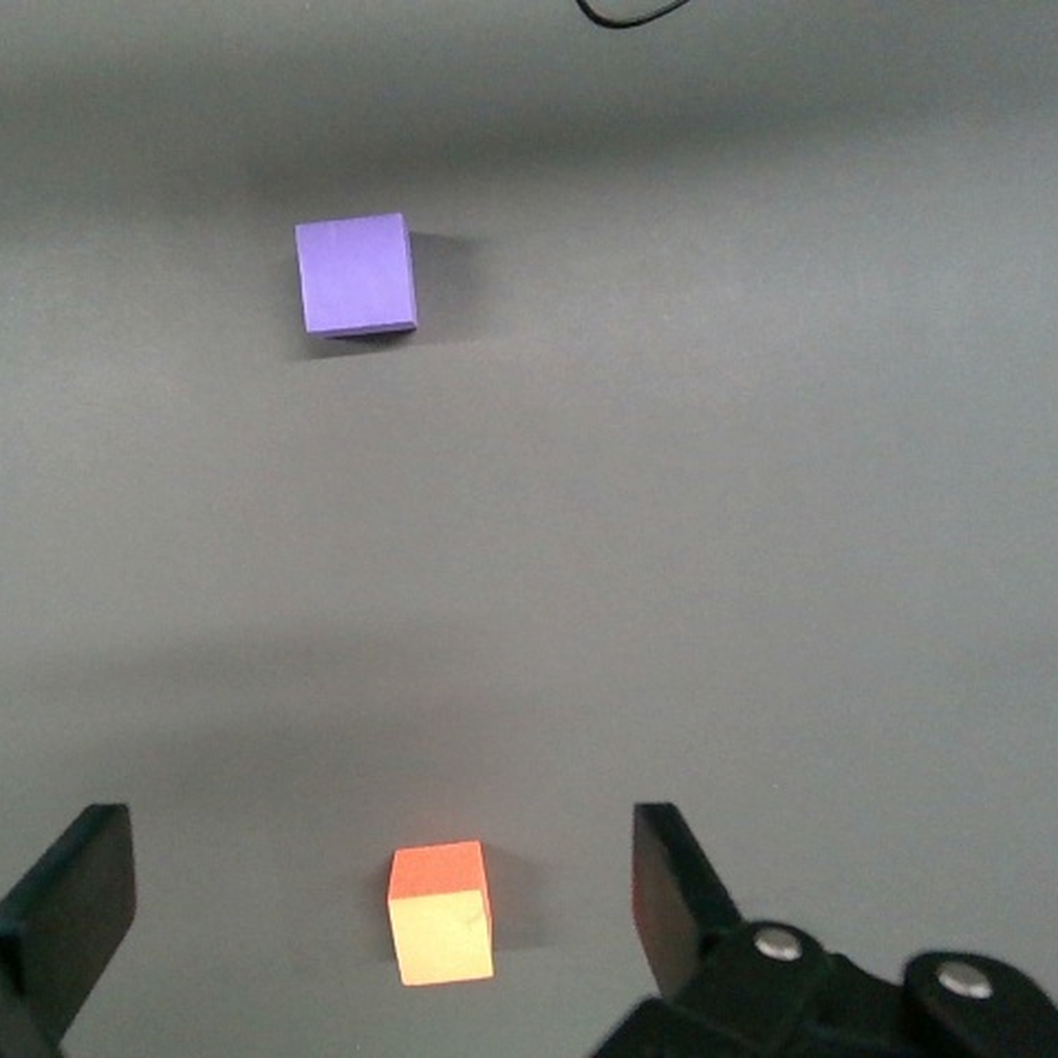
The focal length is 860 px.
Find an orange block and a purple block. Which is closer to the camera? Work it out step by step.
Orange block: at (439, 898), depth ≈ 54.0 cm
Purple block: at (355, 263), depth ≈ 48.6 cm
Comparison: 48.6 < 54.0
Closer to the camera: purple block
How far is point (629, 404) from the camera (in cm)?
54.4
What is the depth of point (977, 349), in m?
0.53
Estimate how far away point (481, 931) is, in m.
0.54
